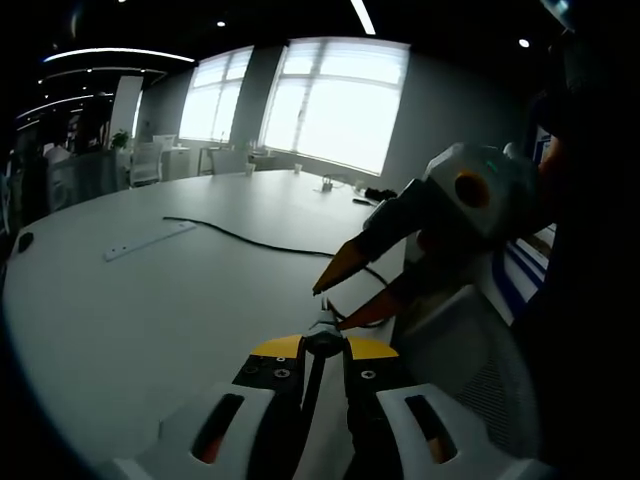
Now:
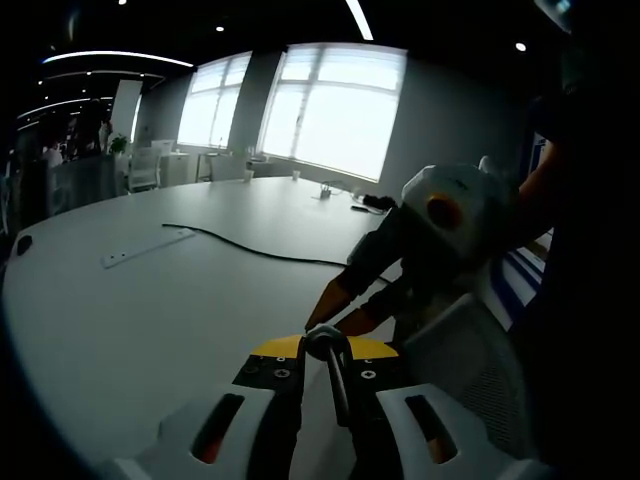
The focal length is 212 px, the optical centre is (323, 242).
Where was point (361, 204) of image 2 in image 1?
[363, 197]
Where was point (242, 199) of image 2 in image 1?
[244, 192]
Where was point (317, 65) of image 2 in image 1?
[319, 59]
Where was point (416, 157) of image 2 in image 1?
[419, 151]
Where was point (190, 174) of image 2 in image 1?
[192, 168]
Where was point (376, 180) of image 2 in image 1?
[378, 174]
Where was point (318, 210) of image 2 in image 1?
[320, 202]
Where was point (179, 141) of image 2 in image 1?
[181, 136]
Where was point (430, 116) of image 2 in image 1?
[433, 111]
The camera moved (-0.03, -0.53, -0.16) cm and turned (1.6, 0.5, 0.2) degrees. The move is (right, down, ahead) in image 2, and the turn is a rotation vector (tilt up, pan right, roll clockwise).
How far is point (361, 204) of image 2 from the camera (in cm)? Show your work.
Match in image 1: (363, 197)
Lens distortion: small
With the camera's turn undone = (363, 197) rotated by (-1.6, -0.5, -0.2) degrees = (361, 203)
Disparity in y = 203 - 204 = -1 px, too small to triangulate
Depth ≈ 159.5 cm
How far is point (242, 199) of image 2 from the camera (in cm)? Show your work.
Match in image 1: (244, 192)
Lens distortion: small
With the camera's turn undone = (244, 192) rotated by (-1.6, -0.5, -0.2) degrees = (242, 198)
Disparity in y = 198 - 199 = -1 px, too small to triangulate
Depth ≈ 98.5 cm
